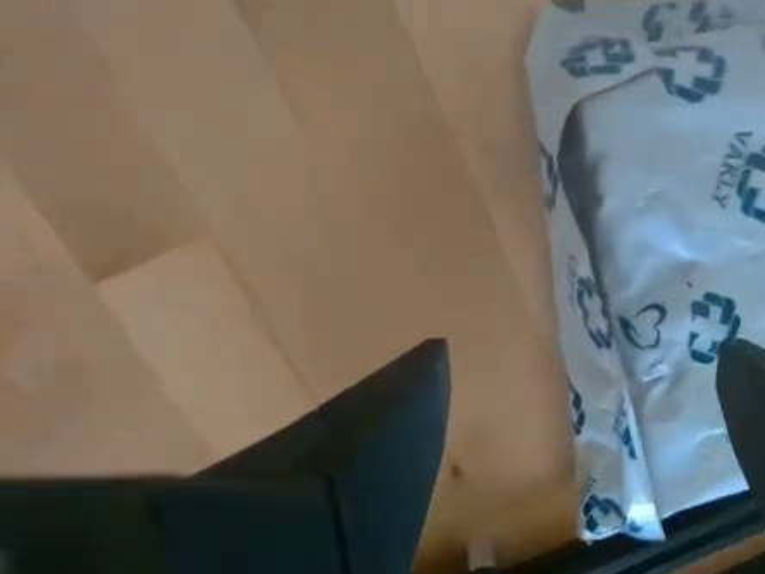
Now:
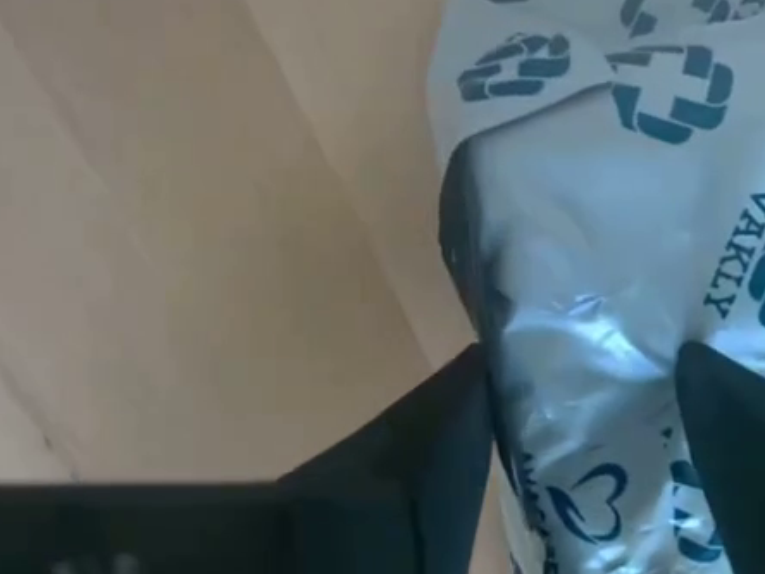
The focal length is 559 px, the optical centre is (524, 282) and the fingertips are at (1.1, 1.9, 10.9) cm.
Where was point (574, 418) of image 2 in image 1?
[637, 272]
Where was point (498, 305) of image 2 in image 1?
[594, 199]
